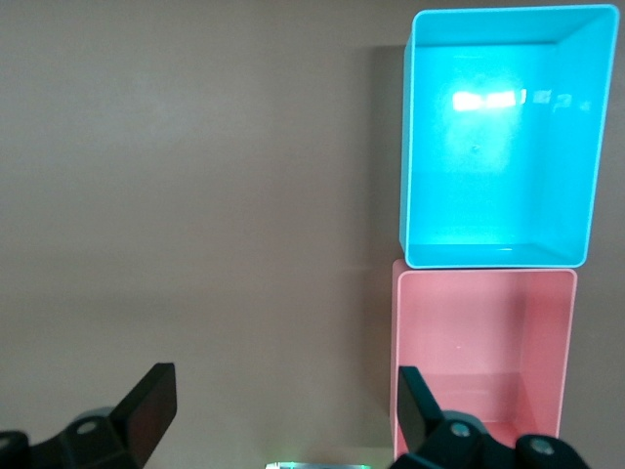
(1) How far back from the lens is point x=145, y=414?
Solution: approximately 12.2 centimeters
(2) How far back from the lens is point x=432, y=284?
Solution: approximately 61.4 centimeters
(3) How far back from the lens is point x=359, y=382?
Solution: approximately 65.3 centimeters
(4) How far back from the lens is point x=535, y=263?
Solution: approximately 50.2 centimeters
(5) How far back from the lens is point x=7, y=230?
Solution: approximately 62.2 centimeters
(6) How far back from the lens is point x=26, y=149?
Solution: approximately 59.5 centimeters
